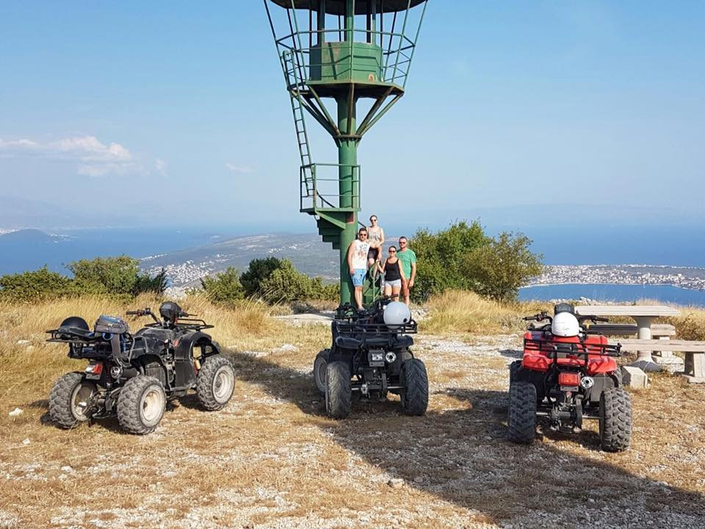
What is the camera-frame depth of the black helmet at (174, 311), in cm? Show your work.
Edge pixels: (162, 302), (177, 320)
Real size parallel to the image plane ≈ 28.9 cm
Apparent size = √((177 − 162)² + (320 − 302)²) = 23 px
Focal length ≈ 690 px
Distance = focal length × real size ÷ apparent size = 690 × 28.9 ÷ 23 = 867.0 cm
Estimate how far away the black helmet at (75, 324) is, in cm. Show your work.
Edge pixels: (59, 324), (89, 327)
Real size parallel to the image plane ≈ 33.0 cm
Apparent size = √((89 − 59)² + (327 − 324)²) = 30 px
Distance = focal length × real size ÷ apparent size = 690 × 33.0 ÷ 30 = 759.0 cm
